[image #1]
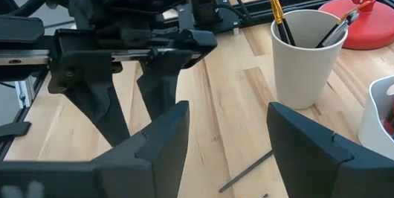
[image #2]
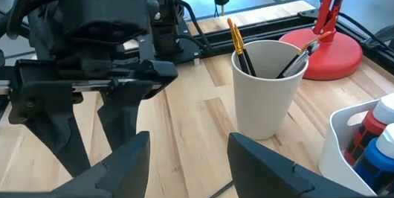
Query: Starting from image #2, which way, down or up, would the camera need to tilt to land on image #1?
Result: Down.
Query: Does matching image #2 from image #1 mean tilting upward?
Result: Yes.
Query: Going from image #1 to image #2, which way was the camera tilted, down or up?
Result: Up.
